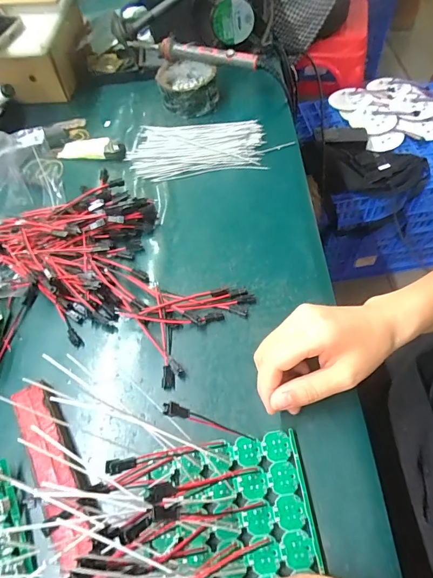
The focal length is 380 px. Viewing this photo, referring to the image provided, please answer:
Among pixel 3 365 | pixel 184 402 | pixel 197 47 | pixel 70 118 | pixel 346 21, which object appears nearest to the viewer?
pixel 184 402

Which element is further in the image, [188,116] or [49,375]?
[188,116]

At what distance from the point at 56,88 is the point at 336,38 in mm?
965

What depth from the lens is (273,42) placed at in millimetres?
582

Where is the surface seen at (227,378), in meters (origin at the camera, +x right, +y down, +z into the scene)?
(0.010, 0.079, 0.331)

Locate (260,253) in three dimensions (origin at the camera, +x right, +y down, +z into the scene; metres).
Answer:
(0.047, -0.038, 0.399)

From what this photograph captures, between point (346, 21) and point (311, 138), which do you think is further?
point (346, 21)

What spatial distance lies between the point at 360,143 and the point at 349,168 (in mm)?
106

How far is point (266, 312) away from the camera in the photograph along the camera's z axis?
360 millimetres

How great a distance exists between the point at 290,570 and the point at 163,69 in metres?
0.589

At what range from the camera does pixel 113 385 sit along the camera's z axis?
33.8 centimetres

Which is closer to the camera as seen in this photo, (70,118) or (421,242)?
(70,118)

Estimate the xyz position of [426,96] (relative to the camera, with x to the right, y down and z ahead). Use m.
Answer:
(0.579, -0.531, 1.039)

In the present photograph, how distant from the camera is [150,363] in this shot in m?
0.343

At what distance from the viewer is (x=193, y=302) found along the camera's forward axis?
0.367 m

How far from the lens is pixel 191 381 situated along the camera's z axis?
0.332 meters

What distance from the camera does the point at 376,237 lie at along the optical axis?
1032mm

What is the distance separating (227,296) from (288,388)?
0.403 feet

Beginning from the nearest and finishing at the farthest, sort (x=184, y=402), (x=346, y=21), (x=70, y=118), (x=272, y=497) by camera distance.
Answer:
(x=272, y=497)
(x=184, y=402)
(x=70, y=118)
(x=346, y=21)

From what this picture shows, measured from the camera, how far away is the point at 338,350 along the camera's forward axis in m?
0.272

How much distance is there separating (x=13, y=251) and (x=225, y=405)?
278 mm

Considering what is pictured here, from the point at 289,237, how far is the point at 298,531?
0.873ft

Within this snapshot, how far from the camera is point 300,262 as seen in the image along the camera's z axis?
383 millimetres
